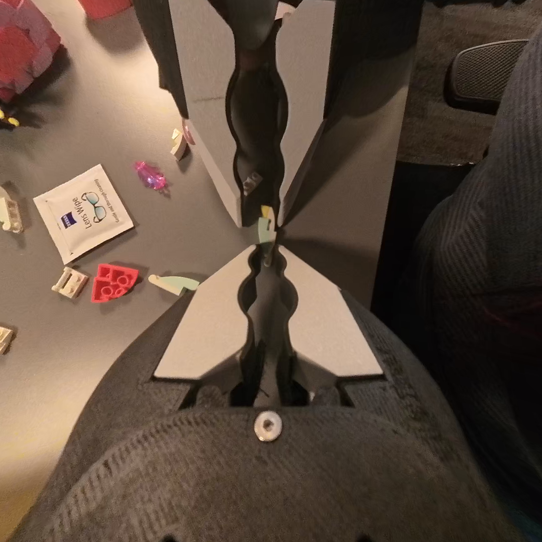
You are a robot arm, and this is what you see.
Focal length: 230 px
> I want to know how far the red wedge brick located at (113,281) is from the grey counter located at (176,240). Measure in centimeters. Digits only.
5
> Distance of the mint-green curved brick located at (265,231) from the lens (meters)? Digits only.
0.15
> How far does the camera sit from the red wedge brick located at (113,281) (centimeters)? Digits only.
14
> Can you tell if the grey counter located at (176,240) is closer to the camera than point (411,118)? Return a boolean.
true
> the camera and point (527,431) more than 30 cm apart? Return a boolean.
false
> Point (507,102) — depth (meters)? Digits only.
0.13
